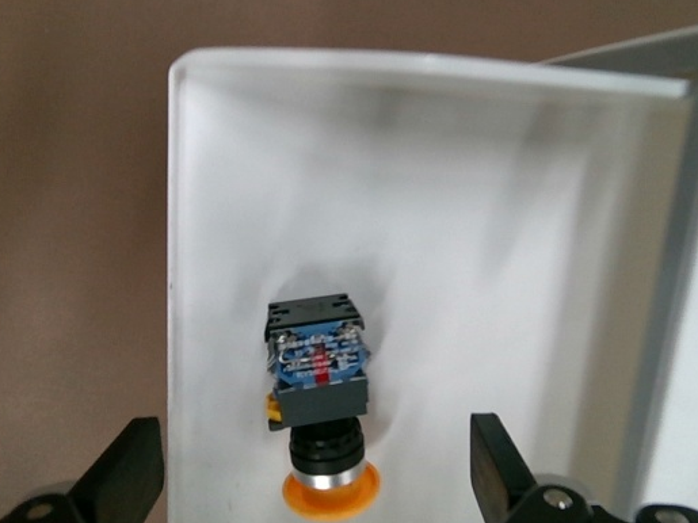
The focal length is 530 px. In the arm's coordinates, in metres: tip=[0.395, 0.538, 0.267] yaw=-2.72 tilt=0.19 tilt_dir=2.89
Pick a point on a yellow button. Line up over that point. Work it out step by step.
Yellow button: pixel (319, 382)
Where the gripper would land: (311, 392)
Offset right in the image ≈ 0.003 m
Offset up in the image ≈ 0.003 m
Image right, in the arm's axes = (cos(yaw), sin(yaw)) = (cos(-2.72), sin(-2.72)) = (-0.912, -0.409)
Image up, in the arm's axes = (-sin(yaw), cos(yaw)) = (0.409, -0.912)
Move = offset right * image right + offset up * image up = 0.003 * (-0.912, -0.409) + 0.003 * (0.409, -0.912) = (-0.002, -0.004) m
Goal = tip + move = (0.395, 0.538) + (-0.002, -0.004) = (0.393, 0.534) m
Length of the move = sqrt((-0.002)^2 + (-0.004)^2) = 0.004 m
Already lined up (within 0.02 m)? 0.004 < 0.02, so yes
